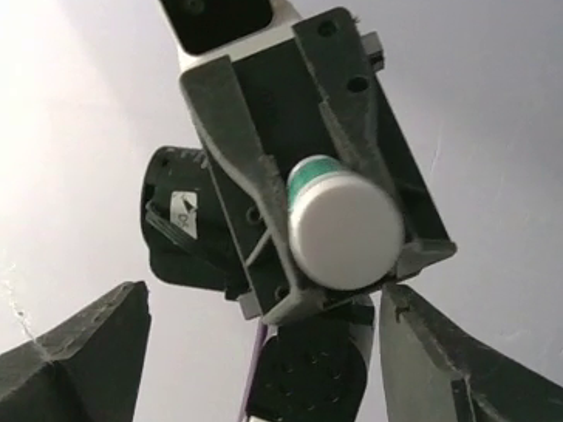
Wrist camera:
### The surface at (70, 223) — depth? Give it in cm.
About 85.7 cm

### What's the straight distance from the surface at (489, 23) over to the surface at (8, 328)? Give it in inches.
About 27.8 in

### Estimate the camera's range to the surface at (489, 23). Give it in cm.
About 77.6 cm

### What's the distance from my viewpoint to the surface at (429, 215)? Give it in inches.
About 9.1 in

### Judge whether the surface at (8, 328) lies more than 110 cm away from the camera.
No

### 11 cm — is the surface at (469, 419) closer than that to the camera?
Yes

